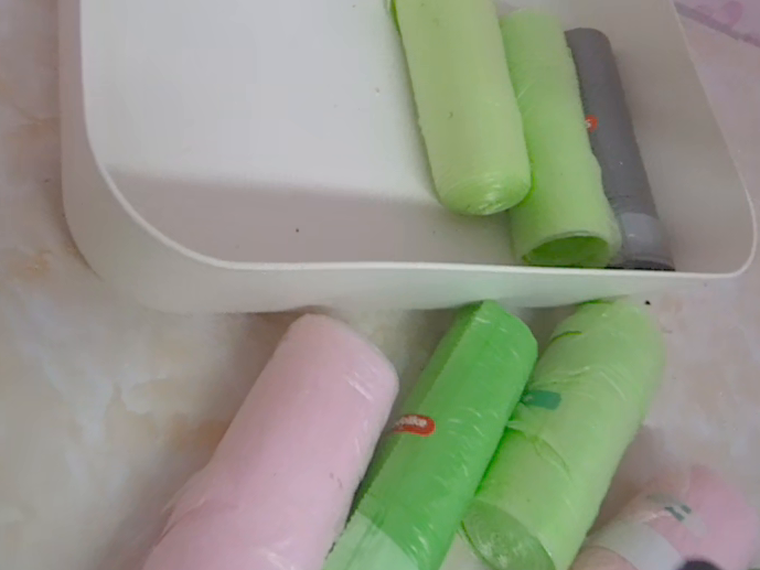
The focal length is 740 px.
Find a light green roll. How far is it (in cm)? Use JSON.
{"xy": [577, 417], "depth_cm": 32.4}
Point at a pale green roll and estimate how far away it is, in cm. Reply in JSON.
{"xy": [562, 219], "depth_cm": 37.0}
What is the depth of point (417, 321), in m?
0.36
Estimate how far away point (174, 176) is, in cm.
33.1
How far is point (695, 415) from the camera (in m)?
0.43
